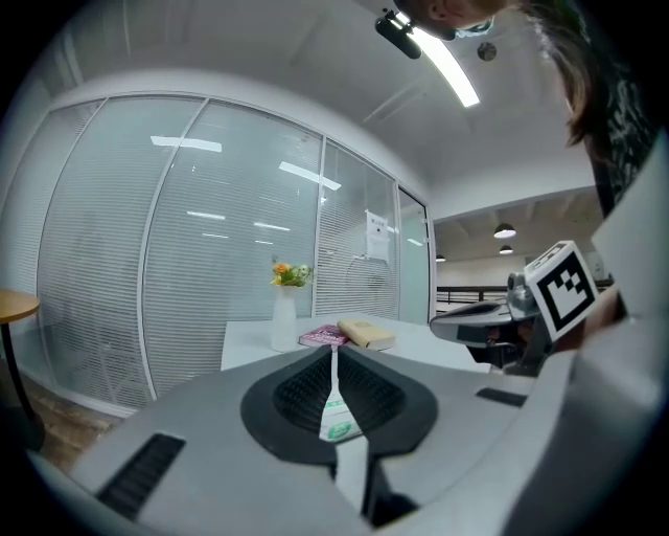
With pixel (x=381, y=162) as zero, what's the depth of pixel (x=435, y=134)? (Unit: cm) Round it. Write numbers in words. Thirty-three centimetres
Pixel (x=361, y=260) and pixel (x=305, y=225): which of them is farther from the lens? Pixel (x=361, y=260)
Depth to pixel (x=366, y=140), please. (Unit: cm) Round it. Write numbers in words. One hundred sixty-seven centimetres
What is the distance between the camera and pixel (x=456, y=218)? (Unit: cm) Round it. Write numbers in words. Two hundred twenty-eight centimetres
